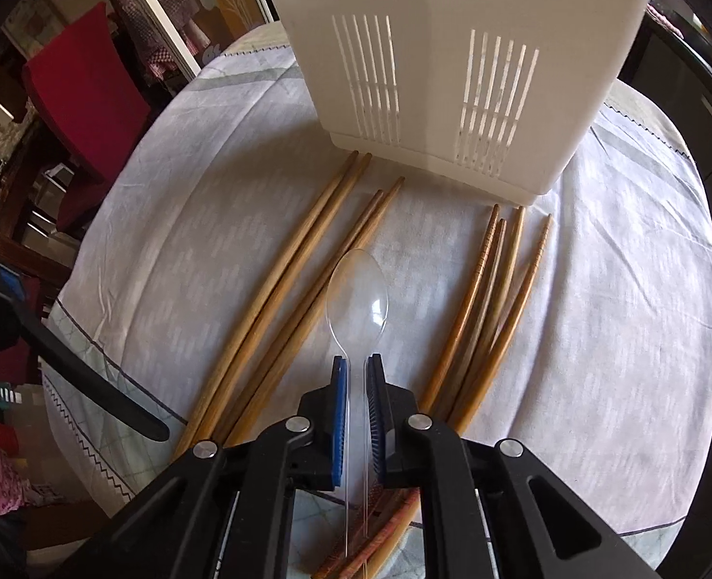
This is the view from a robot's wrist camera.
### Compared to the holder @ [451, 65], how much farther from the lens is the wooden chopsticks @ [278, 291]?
6.5cm

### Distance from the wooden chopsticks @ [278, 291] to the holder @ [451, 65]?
13.0cm

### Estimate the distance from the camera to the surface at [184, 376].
14.7cm

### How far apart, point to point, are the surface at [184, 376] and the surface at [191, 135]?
20.6cm

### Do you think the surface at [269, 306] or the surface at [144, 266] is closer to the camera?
The surface at [269, 306]

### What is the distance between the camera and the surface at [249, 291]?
15.5cm

